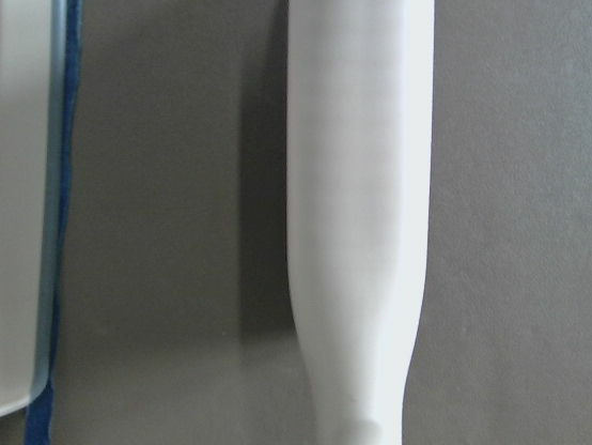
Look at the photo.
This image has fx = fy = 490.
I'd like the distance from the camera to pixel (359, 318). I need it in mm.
Around 106 mm
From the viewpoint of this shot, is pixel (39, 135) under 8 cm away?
No
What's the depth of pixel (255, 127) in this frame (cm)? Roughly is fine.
Around 19 cm
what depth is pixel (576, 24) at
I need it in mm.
Around 192 mm
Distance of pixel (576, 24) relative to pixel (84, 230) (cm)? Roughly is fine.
Around 21 cm
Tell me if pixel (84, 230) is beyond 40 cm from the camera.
No
